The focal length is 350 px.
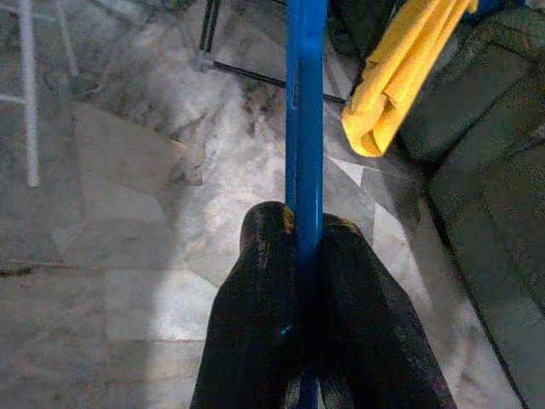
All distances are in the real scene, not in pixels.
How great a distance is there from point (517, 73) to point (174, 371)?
1.029 m

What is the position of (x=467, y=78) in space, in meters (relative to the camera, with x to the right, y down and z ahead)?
(0.543, -0.354, 0.968)

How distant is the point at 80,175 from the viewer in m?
0.766

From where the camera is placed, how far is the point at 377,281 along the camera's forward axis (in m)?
0.065

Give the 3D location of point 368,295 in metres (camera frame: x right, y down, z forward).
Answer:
(0.017, 0.016, 0.062)

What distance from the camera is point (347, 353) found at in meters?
0.058

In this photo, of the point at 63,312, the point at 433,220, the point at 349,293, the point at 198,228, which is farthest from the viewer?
the point at 433,220

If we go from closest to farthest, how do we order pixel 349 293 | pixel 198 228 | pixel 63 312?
pixel 349 293 → pixel 63 312 → pixel 198 228

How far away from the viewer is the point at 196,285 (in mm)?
723

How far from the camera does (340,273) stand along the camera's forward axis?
2.59 inches

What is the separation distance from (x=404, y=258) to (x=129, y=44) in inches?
40.78

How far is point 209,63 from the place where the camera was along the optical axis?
3.531 ft

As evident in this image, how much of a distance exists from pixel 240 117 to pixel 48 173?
530 millimetres

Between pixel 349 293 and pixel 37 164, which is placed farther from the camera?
pixel 37 164

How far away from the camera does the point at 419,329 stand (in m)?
0.061

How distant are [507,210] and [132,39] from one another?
3.798 ft

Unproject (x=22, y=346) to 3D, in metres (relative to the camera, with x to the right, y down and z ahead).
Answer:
(-0.416, 0.234, 0.566)

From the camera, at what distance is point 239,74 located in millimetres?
1131

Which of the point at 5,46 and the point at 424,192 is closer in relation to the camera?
the point at 5,46

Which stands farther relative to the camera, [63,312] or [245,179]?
[245,179]

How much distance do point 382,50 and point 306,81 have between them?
2.374ft

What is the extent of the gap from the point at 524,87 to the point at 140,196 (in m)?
0.953

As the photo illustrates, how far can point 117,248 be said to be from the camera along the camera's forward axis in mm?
709
